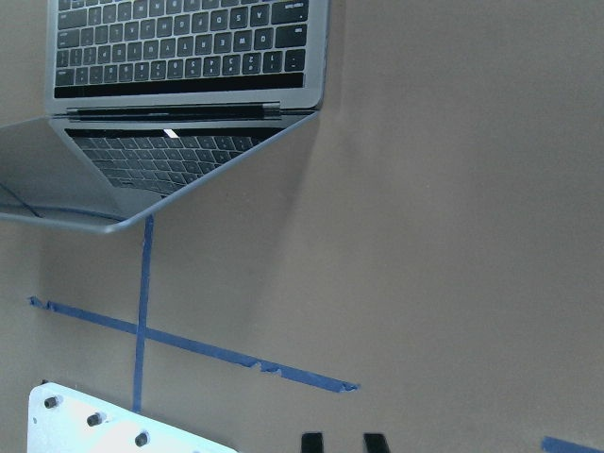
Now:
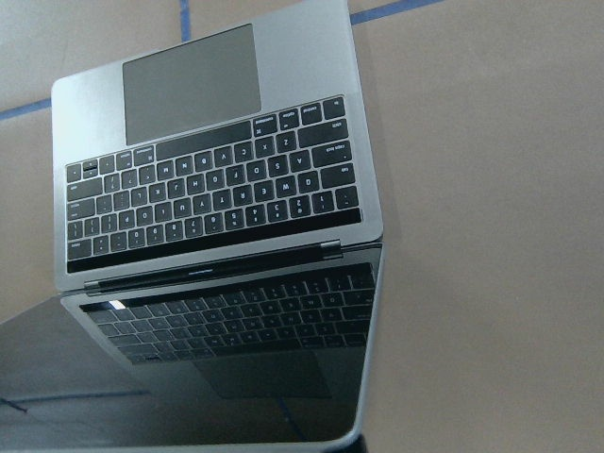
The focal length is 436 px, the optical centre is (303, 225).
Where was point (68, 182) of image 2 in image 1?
[59, 10]
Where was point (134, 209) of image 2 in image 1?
[111, 45]
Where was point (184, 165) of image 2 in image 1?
[157, 6]
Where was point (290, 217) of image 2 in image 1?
[241, 73]
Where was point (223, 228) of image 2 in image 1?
[182, 75]
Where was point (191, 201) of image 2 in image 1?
[158, 44]
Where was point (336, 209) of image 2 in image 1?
[283, 70]
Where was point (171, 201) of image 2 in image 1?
[142, 41]
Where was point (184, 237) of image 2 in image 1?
[149, 79]
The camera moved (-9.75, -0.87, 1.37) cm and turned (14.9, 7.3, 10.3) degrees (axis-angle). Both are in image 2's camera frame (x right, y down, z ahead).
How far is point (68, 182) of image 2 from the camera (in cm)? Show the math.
In image 1: (59, 10)
Lens distortion: small
Without the rotation = (59, 10) rotated by (-14.9, -7.3, -10.3) degrees = (-22, 176)
Disparity in x = -22 − 68 = -90 px
Pixels from centre = -22 − 303 = -325 px
Depth = (focal length × move right − pixels from centre × move ahead) / disparity = (436 × (-9.75) − (-325) × 1.37) / (-90) = (-4251 − (-445.25)) / (-90) = -3805.75 / (-90) = 42.3 cm
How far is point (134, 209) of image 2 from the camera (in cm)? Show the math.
In image 1: (111, 45)
Lens distortion: small
Without the rotation = (111, 45) rotated by (-14.9, -7.3, -10.3) degrees = (35, 201)
Disparity in x = 35 − 134 = -99 px
Pixels from centre = 35 − 303 = -268 px
Depth = (focal length × move right − pixels from centre × move ahead) / disparity = (436 × (-9.75) − (-268) × 1.37) / (-99) = (-4251 − (-367.16)) / (-99) = -3883.84 / (-99) = 39.2 cm
